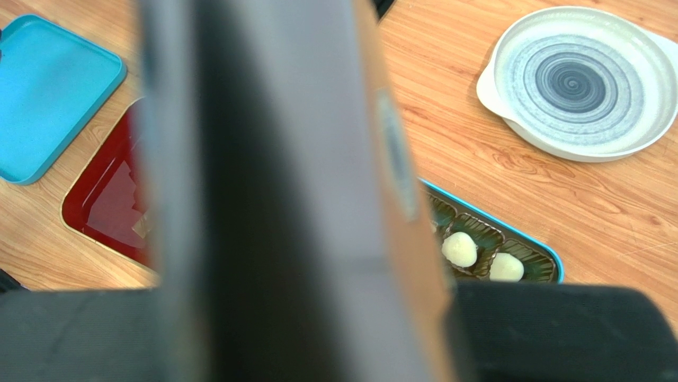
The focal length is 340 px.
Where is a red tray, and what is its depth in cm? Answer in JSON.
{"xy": [102, 207], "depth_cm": 36.2}
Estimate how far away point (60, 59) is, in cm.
42.9
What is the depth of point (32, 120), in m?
0.401
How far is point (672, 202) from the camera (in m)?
0.333
